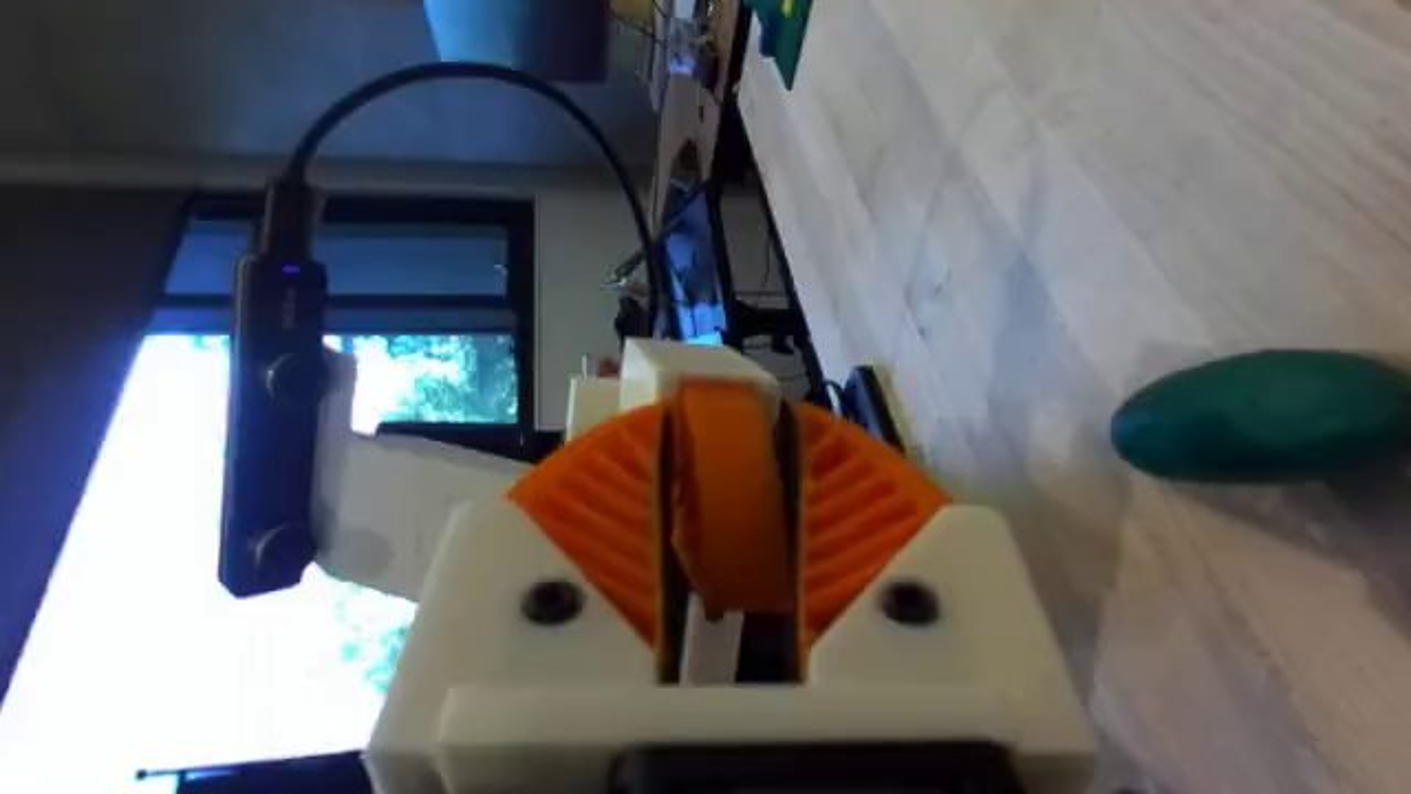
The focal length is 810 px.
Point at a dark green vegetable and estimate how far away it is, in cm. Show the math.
Location: (1275, 415)
Edge pixels: (1261, 353), (1261, 481)
Span in pixels = 481 - 353 = 128 px
True span ~ 3.3 cm
Depth = focal length * true span / span in pixels = 810 * 3.3 / 128 = 20.9 cm
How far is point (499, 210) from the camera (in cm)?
391.4
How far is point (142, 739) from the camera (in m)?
2.450
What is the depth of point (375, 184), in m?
3.736
